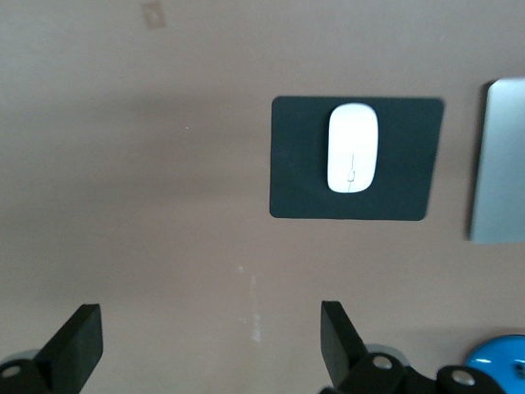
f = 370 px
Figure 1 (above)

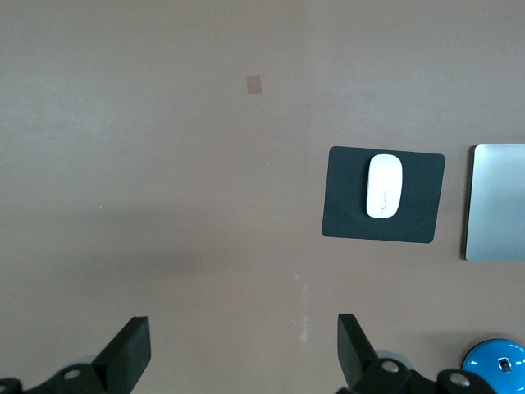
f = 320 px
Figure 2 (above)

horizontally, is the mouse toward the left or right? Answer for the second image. right
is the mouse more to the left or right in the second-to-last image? right
